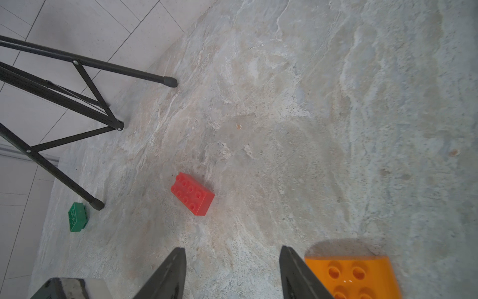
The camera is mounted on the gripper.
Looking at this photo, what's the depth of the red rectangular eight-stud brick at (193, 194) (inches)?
The red rectangular eight-stud brick at (193, 194) sits about 9 in away.
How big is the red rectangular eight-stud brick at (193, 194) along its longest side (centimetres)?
Probably 6 cm.
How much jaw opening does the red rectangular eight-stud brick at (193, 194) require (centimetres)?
3 cm, roughly.
